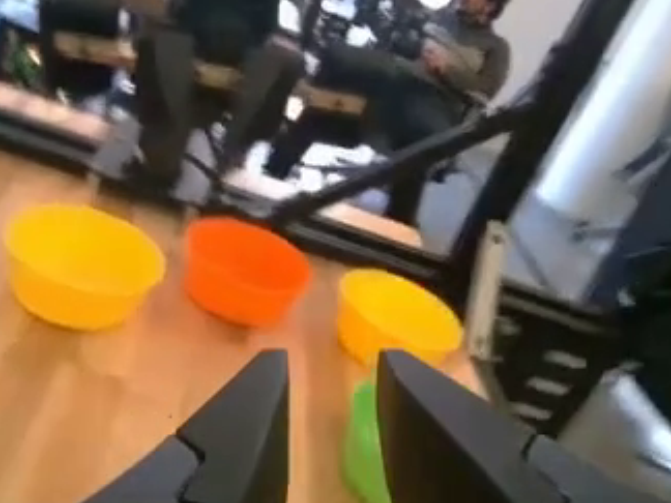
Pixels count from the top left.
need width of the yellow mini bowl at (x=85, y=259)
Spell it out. Four inches.
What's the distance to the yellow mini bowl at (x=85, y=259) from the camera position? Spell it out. Twenty-two inches.
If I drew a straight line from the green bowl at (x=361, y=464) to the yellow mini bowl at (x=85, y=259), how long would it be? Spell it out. Eleven inches.
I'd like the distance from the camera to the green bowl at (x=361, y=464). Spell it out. Seventeen inches.
